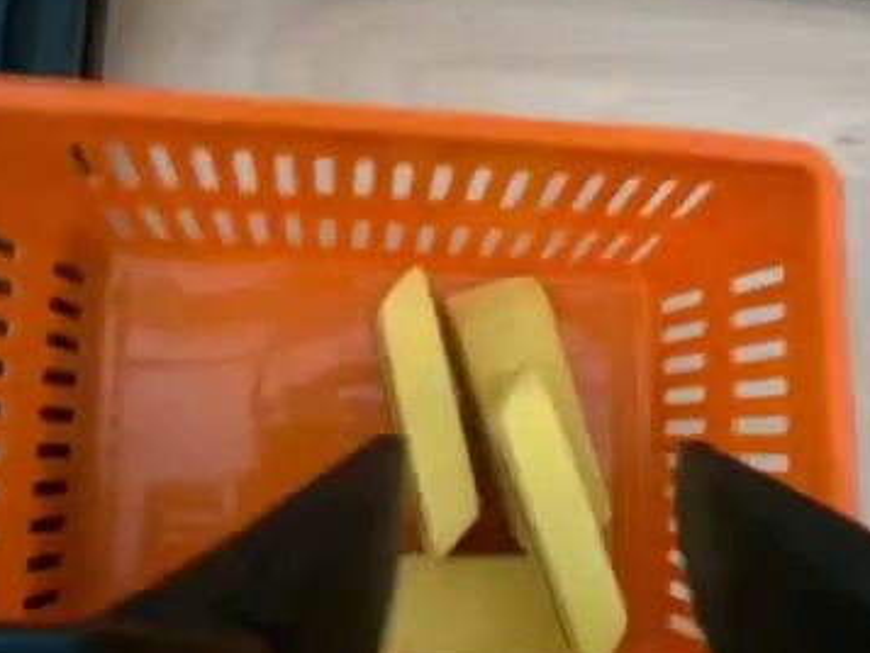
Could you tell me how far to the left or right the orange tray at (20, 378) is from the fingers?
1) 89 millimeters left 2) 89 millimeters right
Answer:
1
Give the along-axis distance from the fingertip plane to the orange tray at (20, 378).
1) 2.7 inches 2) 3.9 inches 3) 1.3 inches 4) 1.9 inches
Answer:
3
